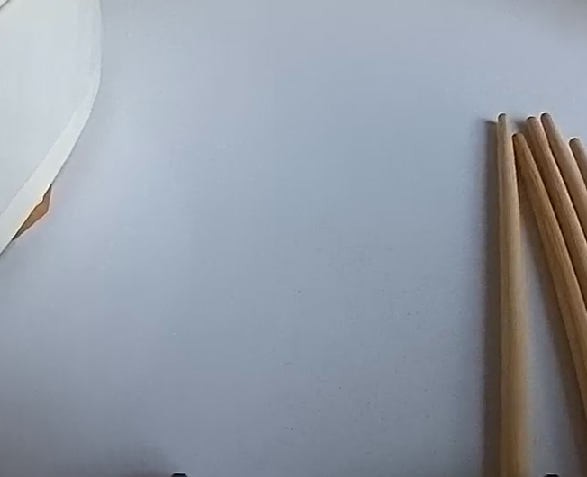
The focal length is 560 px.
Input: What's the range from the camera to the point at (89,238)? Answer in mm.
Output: 171 millimeters
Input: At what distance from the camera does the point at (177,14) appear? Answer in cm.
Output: 26.2 centimeters
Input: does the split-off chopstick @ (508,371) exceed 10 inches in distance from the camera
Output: no
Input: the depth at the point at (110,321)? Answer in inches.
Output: 5.9 inches
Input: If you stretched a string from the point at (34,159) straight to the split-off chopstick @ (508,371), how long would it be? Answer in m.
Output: 0.150 meters
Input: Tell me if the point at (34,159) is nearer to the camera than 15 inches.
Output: yes
